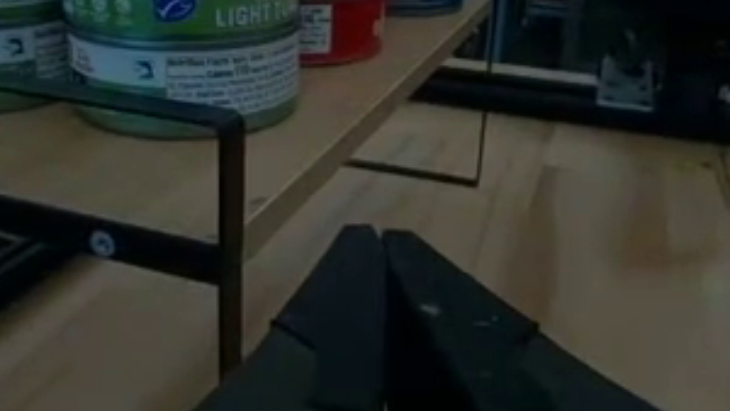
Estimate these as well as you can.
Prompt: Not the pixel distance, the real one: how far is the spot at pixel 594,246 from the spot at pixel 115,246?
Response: Approximately 37.8 cm.

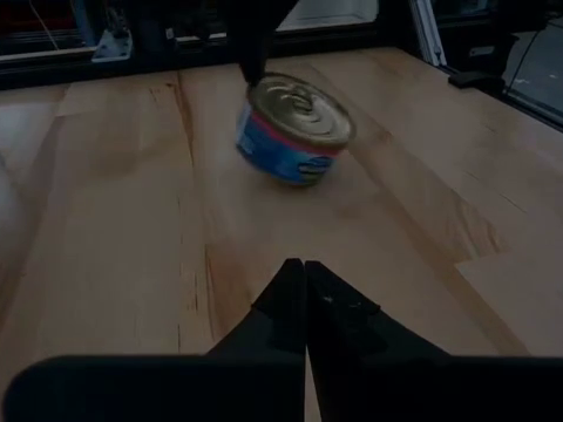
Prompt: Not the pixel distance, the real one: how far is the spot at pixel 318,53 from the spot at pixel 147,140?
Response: Approximately 31.3 cm.

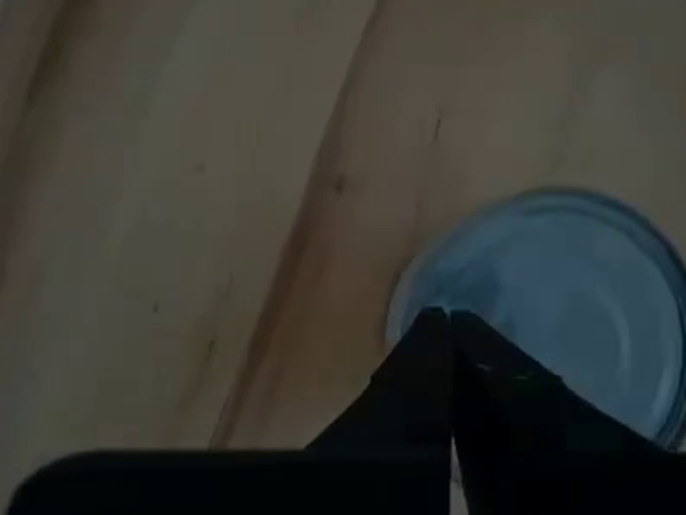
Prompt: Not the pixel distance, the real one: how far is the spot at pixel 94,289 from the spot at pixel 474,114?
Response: Approximately 11.9 cm.

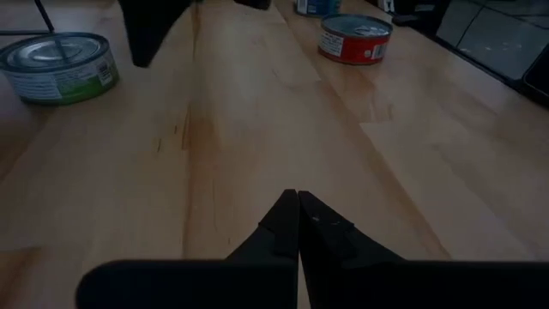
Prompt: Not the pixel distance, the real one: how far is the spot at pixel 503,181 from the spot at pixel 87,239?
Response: Approximately 25.9 cm.

